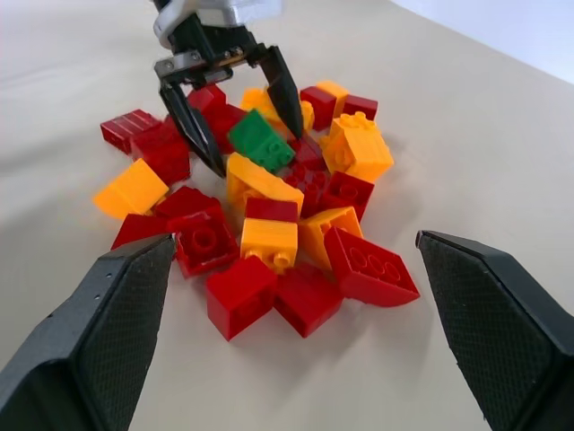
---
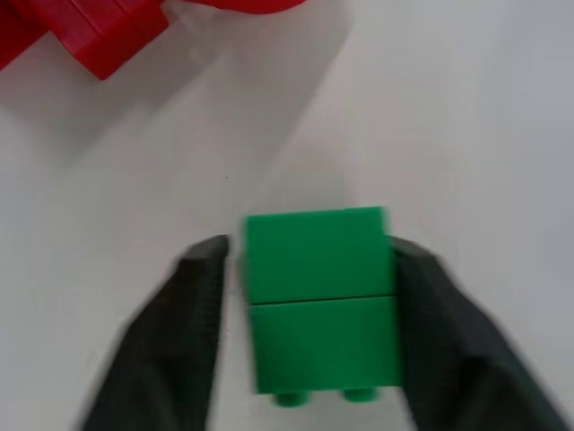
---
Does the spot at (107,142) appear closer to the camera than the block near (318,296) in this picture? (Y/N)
N.

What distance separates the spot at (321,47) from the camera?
The camera sees the spot at (321,47) at a depth of 113 mm.

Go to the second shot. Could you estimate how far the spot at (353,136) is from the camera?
As far as I can tell, the spot at (353,136) is 112 mm from the camera.

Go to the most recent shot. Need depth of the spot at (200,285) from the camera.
The spot at (200,285) lies at roughly 74 mm from the camera.

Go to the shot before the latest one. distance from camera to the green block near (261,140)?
The green block near (261,140) sits 238 mm from the camera.

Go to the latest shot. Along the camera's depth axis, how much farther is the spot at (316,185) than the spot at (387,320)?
The spot at (316,185) is more remote from the camera than the spot at (387,320) by 30 mm.

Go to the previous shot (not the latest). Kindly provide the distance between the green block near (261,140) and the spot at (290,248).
The real-world distance between the green block near (261,140) and the spot at (290,248) is approximately 87 mm.

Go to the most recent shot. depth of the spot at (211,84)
The camera is separated from the spot at (211,84) by 113 mm.

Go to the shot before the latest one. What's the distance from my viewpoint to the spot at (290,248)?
The camera is separated from the spot at (290,248) by 186 mm.

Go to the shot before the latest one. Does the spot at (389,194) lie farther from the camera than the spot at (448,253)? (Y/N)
Y.

